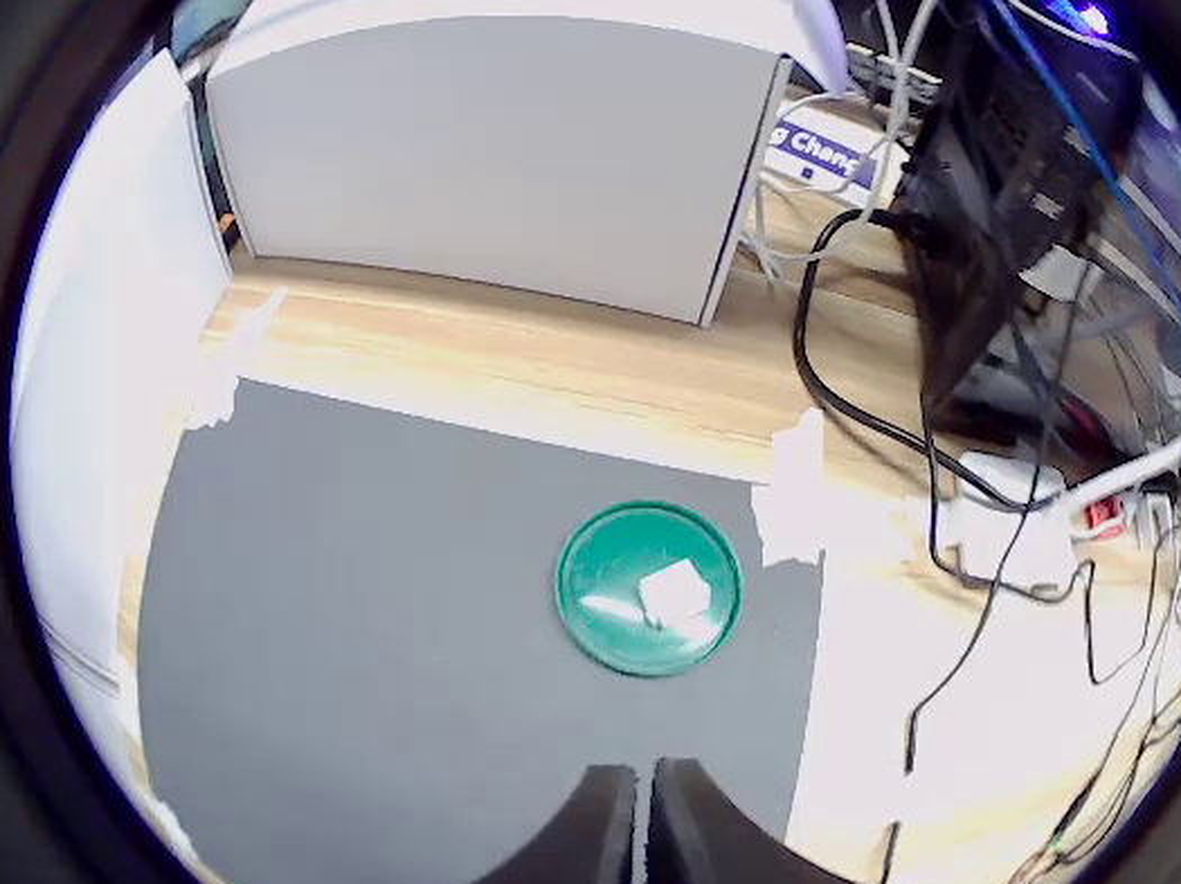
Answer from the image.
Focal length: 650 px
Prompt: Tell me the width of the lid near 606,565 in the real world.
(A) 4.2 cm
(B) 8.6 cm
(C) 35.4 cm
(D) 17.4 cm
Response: B

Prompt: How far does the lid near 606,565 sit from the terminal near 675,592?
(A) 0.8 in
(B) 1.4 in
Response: B

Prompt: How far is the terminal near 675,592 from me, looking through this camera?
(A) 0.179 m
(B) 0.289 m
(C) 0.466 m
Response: B

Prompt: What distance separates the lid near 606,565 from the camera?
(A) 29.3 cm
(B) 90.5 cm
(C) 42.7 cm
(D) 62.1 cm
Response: A

